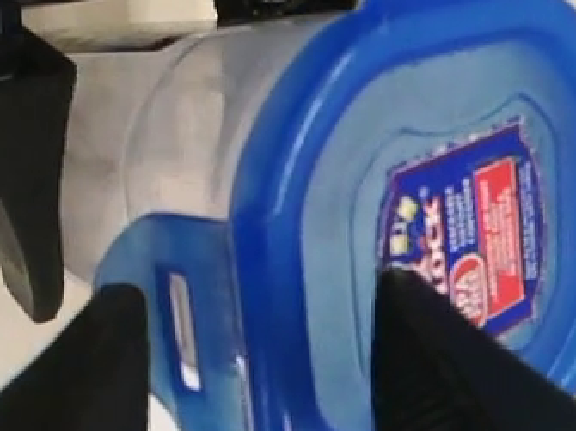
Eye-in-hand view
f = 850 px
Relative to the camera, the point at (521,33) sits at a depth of 5.6 inches.
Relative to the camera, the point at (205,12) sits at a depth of 12.1 inches.
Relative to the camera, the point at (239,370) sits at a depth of 4.9 inches.
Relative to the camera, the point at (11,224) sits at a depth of 6.0 inches.
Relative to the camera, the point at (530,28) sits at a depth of 5.6 inches.
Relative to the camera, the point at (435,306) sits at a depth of 4.2 inches.
